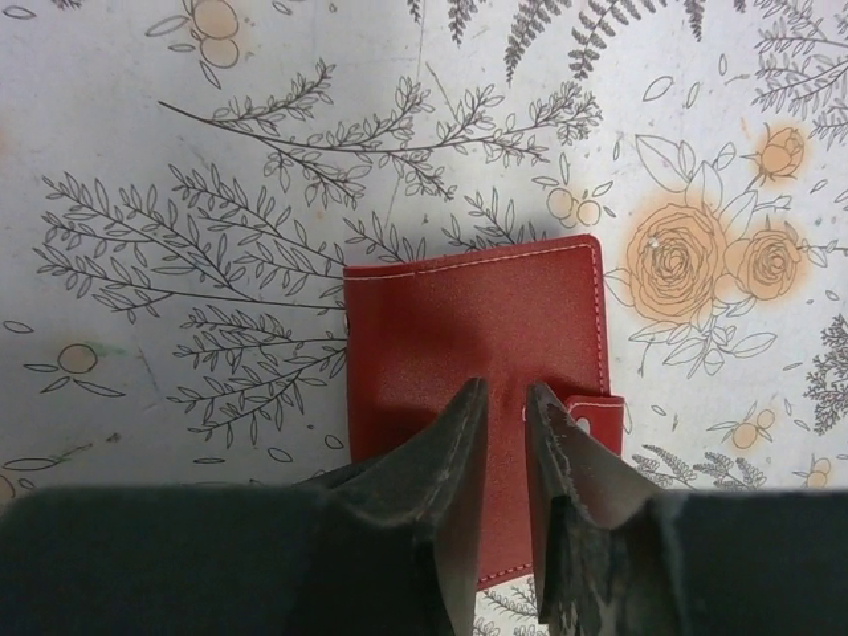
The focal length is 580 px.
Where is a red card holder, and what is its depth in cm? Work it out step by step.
Position in the image: (489, 314)
Edge pixels: (463, 255), (507, 580)
Size in pixels = √((507 - 463)² + (580 - 255)²) = 328 px
Physical size ≈ 10.2 cm
Distance = focal length × physical size / size in pixels = 580 × 10.2 / 328 = 18.0 cm
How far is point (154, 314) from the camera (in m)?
0.150
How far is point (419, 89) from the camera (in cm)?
16.1
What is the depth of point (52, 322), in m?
0.143
